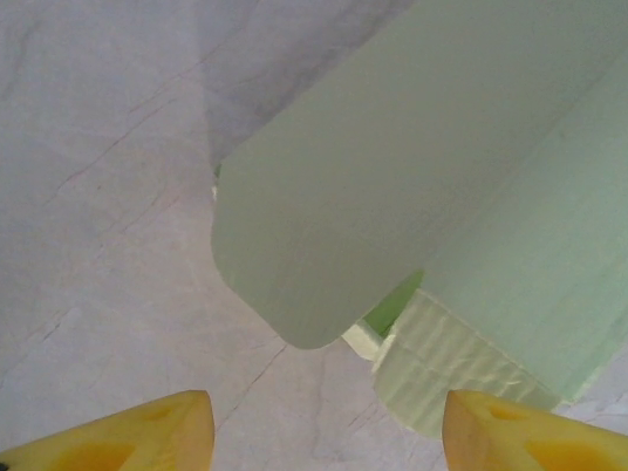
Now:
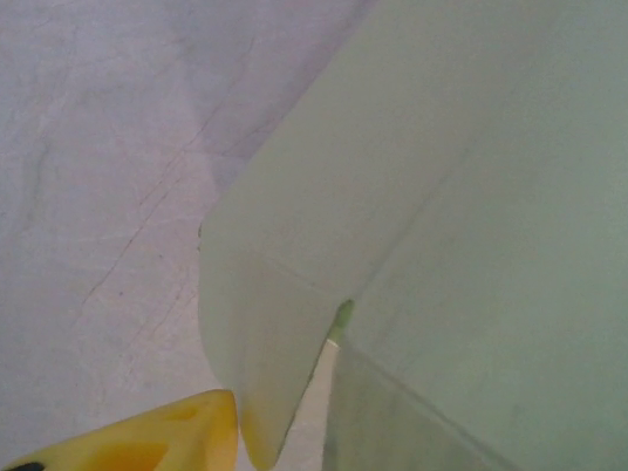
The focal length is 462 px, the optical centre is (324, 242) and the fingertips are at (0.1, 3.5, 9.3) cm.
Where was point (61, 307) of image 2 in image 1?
[35, 185]
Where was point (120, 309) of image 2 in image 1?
[96, 201]
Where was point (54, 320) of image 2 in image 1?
[26, 195]
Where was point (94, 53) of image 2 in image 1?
out of view
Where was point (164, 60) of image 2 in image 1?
out of view
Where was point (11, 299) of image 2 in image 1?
out of view
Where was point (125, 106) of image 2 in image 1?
[127, 12]
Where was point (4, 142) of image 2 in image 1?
out of view
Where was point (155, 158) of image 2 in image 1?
[150, 74]
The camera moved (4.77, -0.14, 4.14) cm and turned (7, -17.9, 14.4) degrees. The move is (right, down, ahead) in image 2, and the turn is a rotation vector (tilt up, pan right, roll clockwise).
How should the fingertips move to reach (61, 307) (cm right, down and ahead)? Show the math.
In image 1: (35, 185)
Lens distortion: small
Corrected for the turn = (35, 185) rotated by (-7, 17.9, -14.4) degrees = (209, 293)
Disparity in x = 209 - 61 = 148 px
Pixels from centre = 209 - 324 = -115 px
Depth = (focal length * move right - pixels from centre * move ahead) / disparity = (462 * 4.77 - (-115) * 4.14) / 148 = (2203.74 - (-476.1)) / 148 = 2679.84 / 148 = 18.1 cm
Right of the camera = (x - centre x) * depth / focal length = (61 - 324) * 18.1 / 462 = -10.3 cm
Down from the camera = (y - centre y) * depth / focal length = (307 - 242) * 18.1 / 462 = 2.5 cm
Offset = (right, down, depth) - fingertips = (-10.3, 2.5, 18.1) - (0.1, 3.5, 9.3) = (-10.4, -1.0, 8.8) cm
Is that point where the fingertips would close? no
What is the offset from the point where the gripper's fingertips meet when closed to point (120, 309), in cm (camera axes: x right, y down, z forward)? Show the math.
In image 1: (96, 201)
Lens distortion: small
Corrected for the turn = (96, 201) rotated by (-7, 17.9, -14.4) degrees = (259, 294)
Disparity in x = 259 - 120 = 139 px
Pixels from centre = 259 - 324 = -65 px
Depth = (focal length * move right - pixels from centre * move ahead) / disparity = (462 * 4.77 - (-65) * 4.14) / 139 = (2203.74 - (-269.1)) / 139 = 2472.84 / 139 = 17.8 cm
Right of the camera = (x - centre x) * depth / focal length = (120 - 324) * 17.8 / 462 = -7.9 cm
Down from the camera = (y - centre y) * depth / focal length = (309 - 242) * 17.8 / 462 = 2.6 cm
Offset = (right, down, depth) - fingertips = (-7.9, 2.6, 17.8) - (0.1, 3.5, 9.3) = (-8.0, -0.9, 8.5) cm
Is that point where the fingertips would close? no
